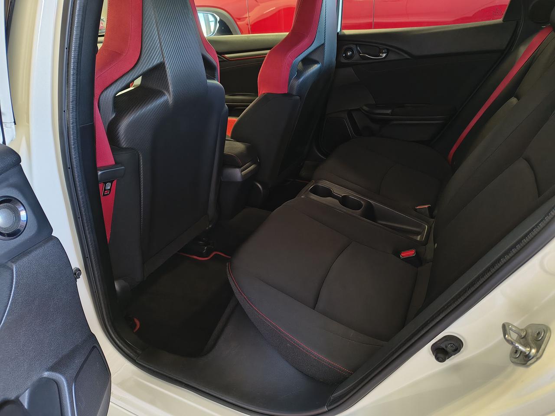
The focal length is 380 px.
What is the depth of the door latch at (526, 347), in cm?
46.8
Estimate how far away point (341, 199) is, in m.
1.242
